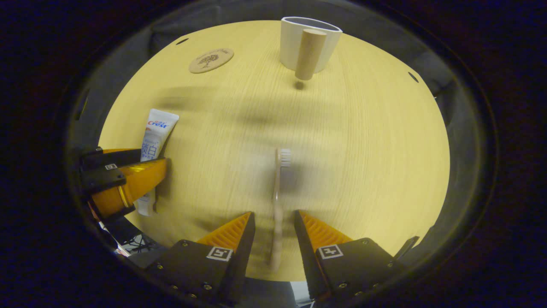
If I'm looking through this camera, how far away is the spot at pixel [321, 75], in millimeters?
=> 135 mm.
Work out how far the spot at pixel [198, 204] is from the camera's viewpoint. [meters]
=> 0.13 m.
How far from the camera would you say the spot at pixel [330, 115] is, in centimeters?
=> 13 cm.
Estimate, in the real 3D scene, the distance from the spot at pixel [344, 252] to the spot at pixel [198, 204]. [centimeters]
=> 14 cm.
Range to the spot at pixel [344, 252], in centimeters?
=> 6 cm.
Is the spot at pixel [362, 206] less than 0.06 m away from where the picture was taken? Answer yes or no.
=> No.
